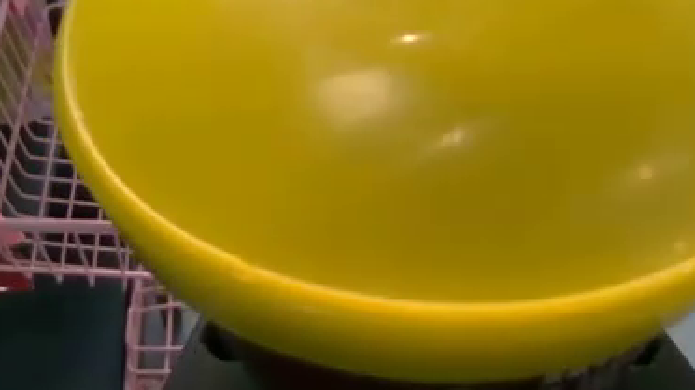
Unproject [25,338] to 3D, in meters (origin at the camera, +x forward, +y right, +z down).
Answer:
(0.976, -0.503, 0.226)

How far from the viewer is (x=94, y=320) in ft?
3.27

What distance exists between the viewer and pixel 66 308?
100.2cm

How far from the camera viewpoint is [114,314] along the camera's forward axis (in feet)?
3.29

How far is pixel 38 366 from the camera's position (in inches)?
37.75

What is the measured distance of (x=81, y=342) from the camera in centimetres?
98.1

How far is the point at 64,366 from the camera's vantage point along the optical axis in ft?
3.15

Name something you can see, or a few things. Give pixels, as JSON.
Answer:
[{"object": "yellow-lidded chip can", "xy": [454, 109]}]

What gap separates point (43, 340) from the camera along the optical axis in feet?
3.21

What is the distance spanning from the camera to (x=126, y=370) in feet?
3.17
